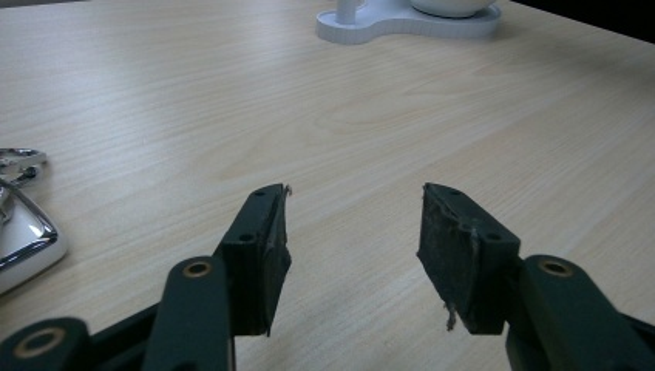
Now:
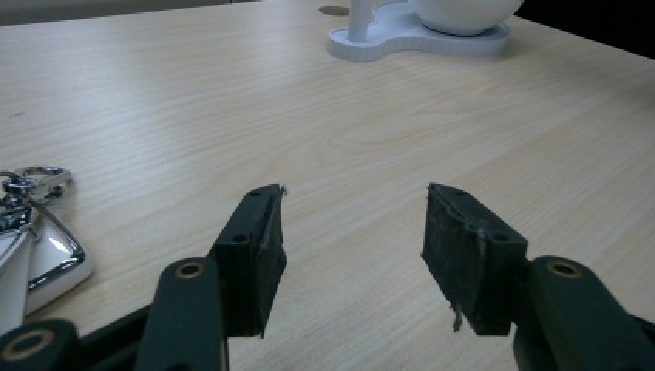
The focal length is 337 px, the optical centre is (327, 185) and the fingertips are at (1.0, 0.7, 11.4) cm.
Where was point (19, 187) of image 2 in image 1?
out of view
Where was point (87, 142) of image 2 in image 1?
[64, 125]
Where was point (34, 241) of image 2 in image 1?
[4, 222]
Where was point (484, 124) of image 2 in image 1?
[474, 104]
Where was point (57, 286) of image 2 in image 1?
[30, 266]
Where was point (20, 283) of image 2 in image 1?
out of view
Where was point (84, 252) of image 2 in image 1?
[57, 233]
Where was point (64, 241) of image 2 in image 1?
[35, 222]
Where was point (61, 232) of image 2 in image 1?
[32, 213]
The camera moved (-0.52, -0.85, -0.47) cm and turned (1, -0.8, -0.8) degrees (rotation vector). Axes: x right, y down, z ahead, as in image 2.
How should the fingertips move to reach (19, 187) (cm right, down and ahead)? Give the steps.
In image 1: out of view, so can't triangulate
Depth by eye ≈ 15.0 cm
Right of the camera ≈ -13.9 cm
Down from the camera ≈ 0.1 cm
From the fingertips = (right, down, depth) − fingertips = (-13.9, 0.1, 15.0) − (1.0, 0.7, 11.4) = (-14.9, -0.6, 3.6) cm
If I closed now, would that point be between the fingertips? no
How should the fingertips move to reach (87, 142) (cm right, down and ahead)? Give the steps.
In image 1: (64, 125)
Lens distortion: small
Without the rotation = (64, 125) rotated by (-1, 0.8, 0.8) degrees = (73, 128)
Disparity in x = 73 − 87 = -14 px
Pixels from centre = 73 − 327 = -254 px
Depth = (focal length × move right − pixels from centre × move ahead) ÷ disparity = (337 × (-0.52) − (-254) × (-0.47)) ÷ (-14) = (-175.24 − 119.38) ÷ (-14) = -294.62 ÷ (-14) = 21.0 cm
Right of the camera ≈ -15.2 cm
Down from the camera ≈ -2.7 cm
From the fingertips = (right, down, depth) − fingertips = (-15.2, -2.7, 21.0) − (1.0, 0.7, 11.4) = (-16.2, -3.4, 9.6) cm
If I closed now, would that point be between the fingertips? no
